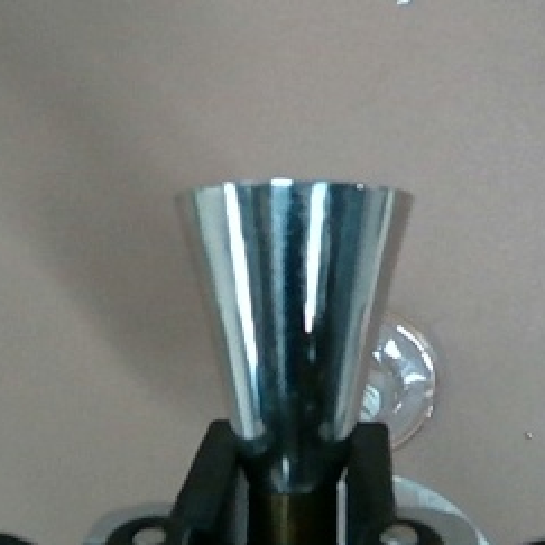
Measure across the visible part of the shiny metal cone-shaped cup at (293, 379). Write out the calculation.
Real span ≈ 5.0 cm
Edges: (293, 182), (293, 492)
Span in pixels = 492 - 182 = 310 px
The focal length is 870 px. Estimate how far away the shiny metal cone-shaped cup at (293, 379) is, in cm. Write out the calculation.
Depth = focal length · real span / span in pixels = 870 · 5.0 / 310 = 14.0 cm
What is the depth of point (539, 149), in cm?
33.3
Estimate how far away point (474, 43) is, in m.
0.323
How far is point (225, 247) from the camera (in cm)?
13.6
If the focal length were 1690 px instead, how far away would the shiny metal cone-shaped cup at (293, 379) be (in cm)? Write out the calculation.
Depth = focal length · real span / span in pixels = 1690 · 5.0 / 310 = 27.3 cm
